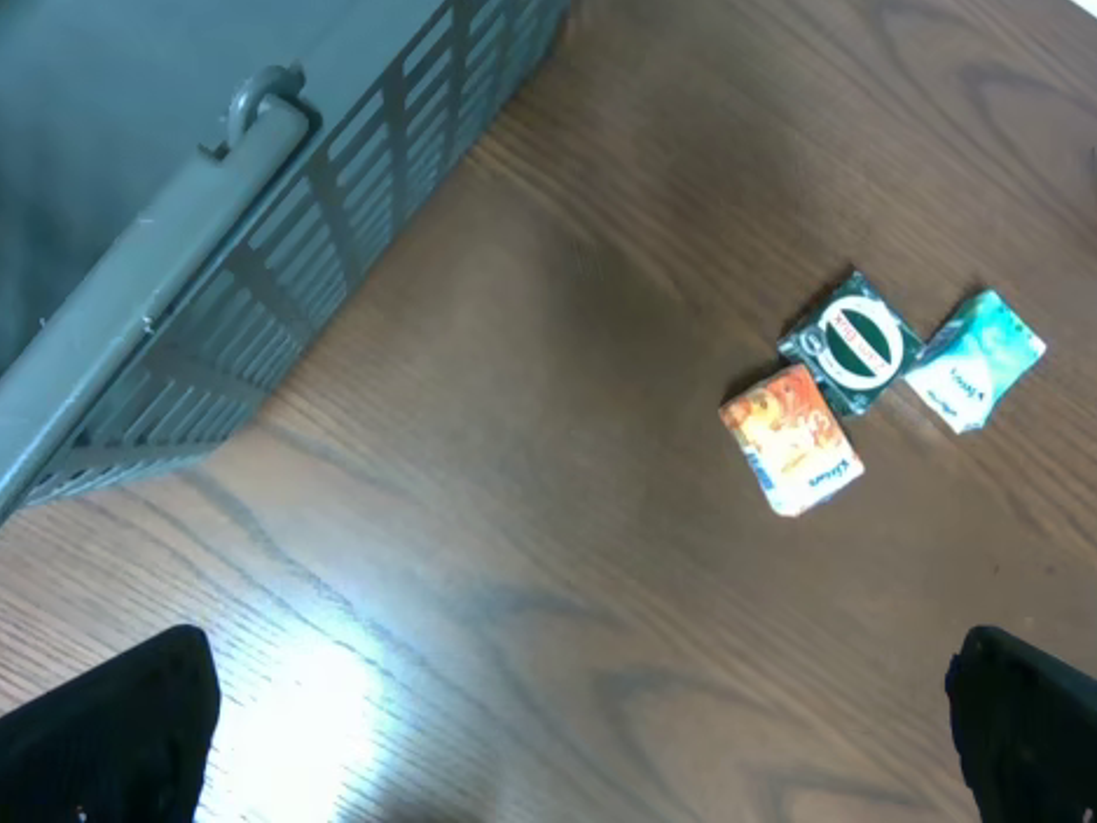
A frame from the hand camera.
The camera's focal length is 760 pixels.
Viewing this image upside down (turned, not mirrored), which side of the package located at (x=782, y=422) is the packet located at (x=983, y=351) on, right or left?

left

Which way, left or right, would the packet located at (x=983, y=351) travel in the picture if someone kicked it straight at the package located at (x=782, y=422)?

left

